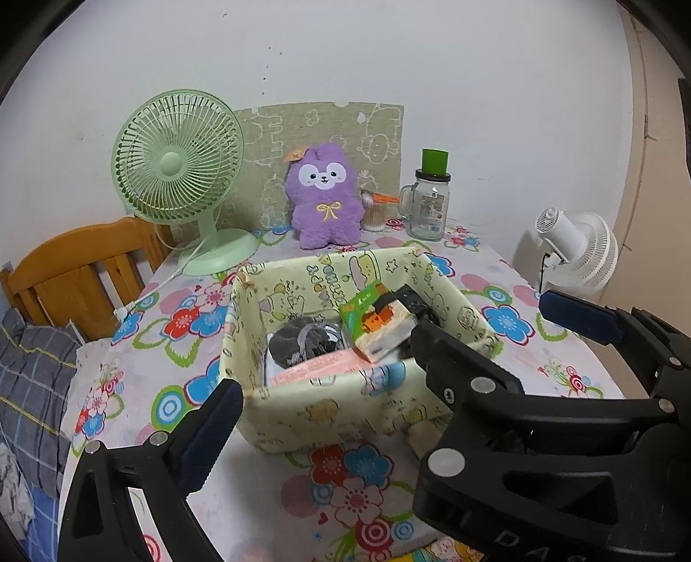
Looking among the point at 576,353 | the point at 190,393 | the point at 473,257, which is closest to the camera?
the point at 190,393

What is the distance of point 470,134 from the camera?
1.830ft

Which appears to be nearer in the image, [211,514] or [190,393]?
[211,514]

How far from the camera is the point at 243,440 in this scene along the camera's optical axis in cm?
20.0

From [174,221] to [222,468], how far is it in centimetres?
36.4

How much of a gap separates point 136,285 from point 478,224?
95.9 centimetres

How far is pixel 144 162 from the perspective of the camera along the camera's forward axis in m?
0.282

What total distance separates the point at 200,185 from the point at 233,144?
0.076 meters

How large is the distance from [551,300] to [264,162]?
0.569 meters

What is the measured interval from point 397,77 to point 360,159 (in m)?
0.218

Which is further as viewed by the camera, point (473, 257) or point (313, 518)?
point (473, 257)

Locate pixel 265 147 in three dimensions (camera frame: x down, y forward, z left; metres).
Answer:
(-0.289, 0.514, 0.169)

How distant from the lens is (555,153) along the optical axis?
1.960 ft

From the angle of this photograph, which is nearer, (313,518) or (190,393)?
(313,518)

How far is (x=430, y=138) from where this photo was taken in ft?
1.830

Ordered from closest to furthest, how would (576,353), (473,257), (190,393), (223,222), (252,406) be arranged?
(252,406)
(190,393)
(576,353)
(473,257)
(223,222)

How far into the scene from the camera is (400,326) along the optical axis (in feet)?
0.727

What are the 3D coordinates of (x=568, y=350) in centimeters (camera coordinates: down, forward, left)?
(8.8, 27.3, -31.1)

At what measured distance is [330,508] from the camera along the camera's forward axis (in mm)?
151

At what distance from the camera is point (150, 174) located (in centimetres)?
29.1

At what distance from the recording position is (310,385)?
0.469ft

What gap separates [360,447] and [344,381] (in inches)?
3.88

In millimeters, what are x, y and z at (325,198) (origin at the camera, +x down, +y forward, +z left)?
(-152, 481, 37)
